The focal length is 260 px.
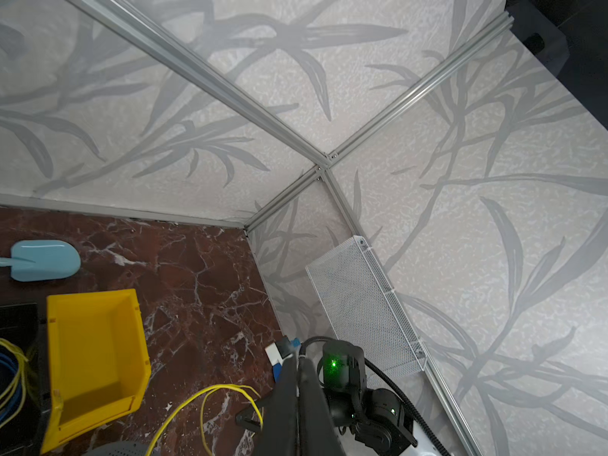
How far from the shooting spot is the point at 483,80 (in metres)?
0.682

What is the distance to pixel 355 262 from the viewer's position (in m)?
0.773

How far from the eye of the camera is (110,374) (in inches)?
17.06

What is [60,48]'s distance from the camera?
329 mm

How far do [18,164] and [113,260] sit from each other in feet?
0.697

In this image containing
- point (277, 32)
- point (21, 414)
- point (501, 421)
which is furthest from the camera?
point (501, 421)

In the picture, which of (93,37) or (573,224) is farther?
(573,224)

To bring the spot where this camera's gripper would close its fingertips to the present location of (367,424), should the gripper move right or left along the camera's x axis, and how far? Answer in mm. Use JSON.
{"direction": "right", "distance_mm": 100}

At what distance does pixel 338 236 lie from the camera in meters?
0.852

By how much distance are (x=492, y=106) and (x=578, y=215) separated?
1.013 feet

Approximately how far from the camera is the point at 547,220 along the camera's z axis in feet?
1.994

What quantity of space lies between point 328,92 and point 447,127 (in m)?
0.355

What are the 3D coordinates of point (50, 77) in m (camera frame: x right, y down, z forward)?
(-0.353, -0.197, 0.348)

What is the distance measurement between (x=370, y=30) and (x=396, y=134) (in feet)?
1.042

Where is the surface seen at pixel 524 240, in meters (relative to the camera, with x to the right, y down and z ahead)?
(0.530, 0.028, 0.625)

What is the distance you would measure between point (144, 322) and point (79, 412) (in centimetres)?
16.2

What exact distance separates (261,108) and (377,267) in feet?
1.649

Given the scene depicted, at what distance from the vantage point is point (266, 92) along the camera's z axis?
53.7 centimetres

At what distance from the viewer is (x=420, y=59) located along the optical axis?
658 mm

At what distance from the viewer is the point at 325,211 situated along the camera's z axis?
2.884 ft

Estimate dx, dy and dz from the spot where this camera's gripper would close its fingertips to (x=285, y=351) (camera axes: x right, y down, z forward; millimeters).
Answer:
(-31, 155, 363)

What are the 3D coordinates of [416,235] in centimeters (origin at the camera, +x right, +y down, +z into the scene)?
(32.2, 1.9, 74.0)

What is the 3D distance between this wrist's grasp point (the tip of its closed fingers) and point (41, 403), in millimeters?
411

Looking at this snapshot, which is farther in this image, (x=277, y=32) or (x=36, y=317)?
(x=277, y=32)

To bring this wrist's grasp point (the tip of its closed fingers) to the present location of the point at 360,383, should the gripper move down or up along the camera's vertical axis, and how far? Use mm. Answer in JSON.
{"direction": "down", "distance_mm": 187}

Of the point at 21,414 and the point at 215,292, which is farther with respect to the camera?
the point at 215,292

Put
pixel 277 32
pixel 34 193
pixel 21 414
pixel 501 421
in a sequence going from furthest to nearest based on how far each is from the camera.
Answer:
pixel 501 421, pixel 34 193, pixel 277 32, pixel 21 414
